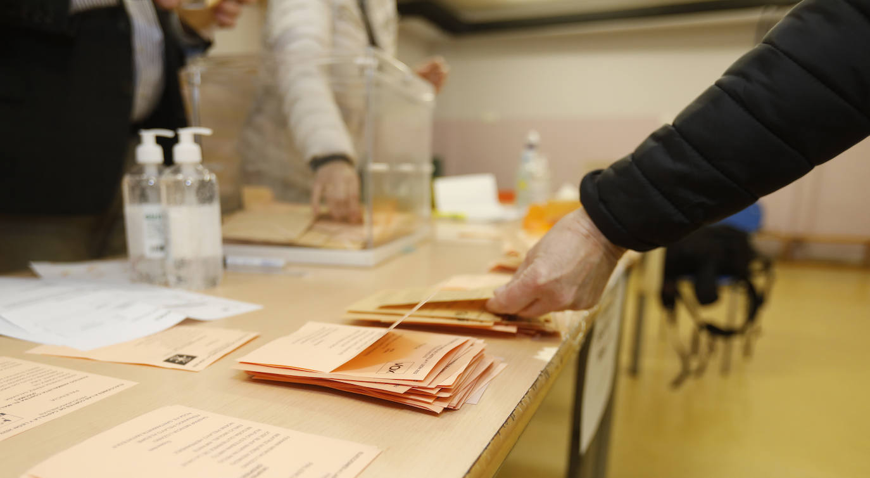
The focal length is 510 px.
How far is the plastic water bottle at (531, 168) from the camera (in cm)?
210.9
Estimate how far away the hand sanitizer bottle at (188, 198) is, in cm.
73.5
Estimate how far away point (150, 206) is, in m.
0.74
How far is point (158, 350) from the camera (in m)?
0.50
